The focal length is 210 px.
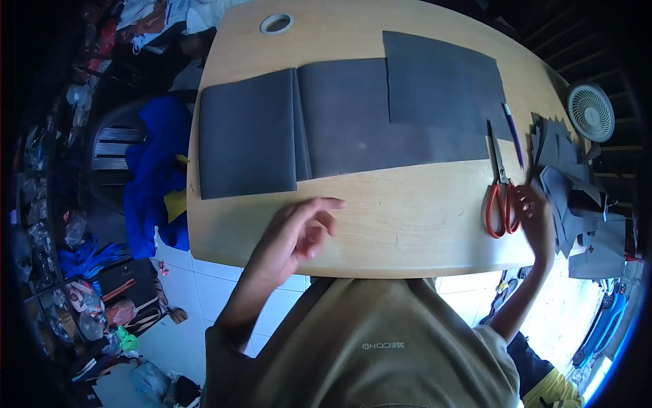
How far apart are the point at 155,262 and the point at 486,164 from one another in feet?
6.504

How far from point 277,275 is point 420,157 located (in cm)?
26.4

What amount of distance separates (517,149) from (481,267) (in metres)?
0.247

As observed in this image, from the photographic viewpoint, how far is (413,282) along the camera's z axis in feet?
1.104

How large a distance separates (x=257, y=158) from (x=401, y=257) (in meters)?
0.271

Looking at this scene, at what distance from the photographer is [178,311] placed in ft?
3.731

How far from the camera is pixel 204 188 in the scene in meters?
0.297

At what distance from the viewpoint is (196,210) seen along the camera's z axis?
31.8 centimetres

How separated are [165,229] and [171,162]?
0.848 ft

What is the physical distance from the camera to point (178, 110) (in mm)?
604

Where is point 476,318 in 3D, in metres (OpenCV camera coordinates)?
(1.074, 0.807, 1.104)

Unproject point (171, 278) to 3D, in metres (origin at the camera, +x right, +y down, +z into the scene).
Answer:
(-1.221, 0.527, 1.186)

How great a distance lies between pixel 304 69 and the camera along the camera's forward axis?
28.7 centimetres

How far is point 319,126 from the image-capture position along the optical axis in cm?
29.6

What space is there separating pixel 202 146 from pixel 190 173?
66mm

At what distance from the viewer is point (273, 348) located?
0.203 metres

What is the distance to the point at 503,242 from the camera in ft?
0.962

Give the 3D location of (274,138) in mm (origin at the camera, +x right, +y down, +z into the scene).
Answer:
(-84, -106, 291)
